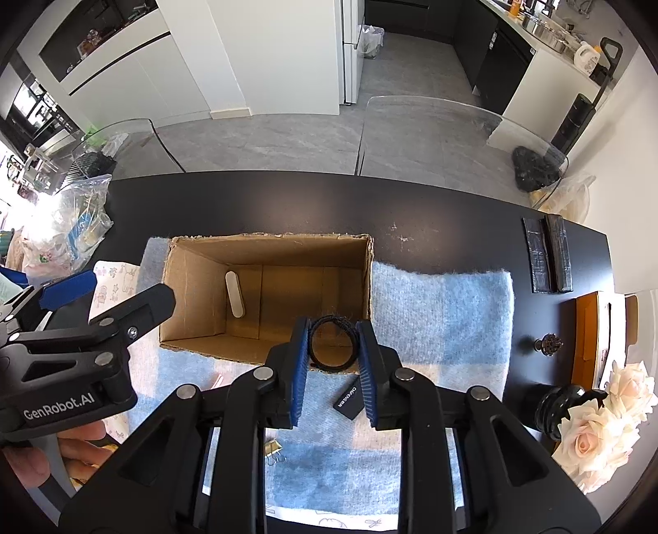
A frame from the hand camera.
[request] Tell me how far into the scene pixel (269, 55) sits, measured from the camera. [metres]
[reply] 0.980 m
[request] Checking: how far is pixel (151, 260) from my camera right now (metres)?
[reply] 0.342 m
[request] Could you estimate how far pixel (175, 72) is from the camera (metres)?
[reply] 1.030 m
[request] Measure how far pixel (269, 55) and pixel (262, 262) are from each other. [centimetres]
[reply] 129.7 cm
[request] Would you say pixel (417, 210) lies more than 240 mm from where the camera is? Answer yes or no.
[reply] yes
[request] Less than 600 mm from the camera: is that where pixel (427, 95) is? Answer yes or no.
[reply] no
